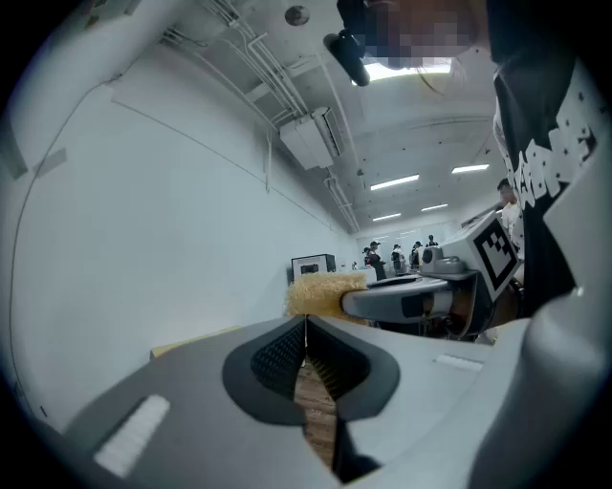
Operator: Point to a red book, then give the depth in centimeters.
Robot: This image doesn't seem to have a red book in it.
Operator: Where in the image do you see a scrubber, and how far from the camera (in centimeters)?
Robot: (x=320, y=291), 16.0 cm
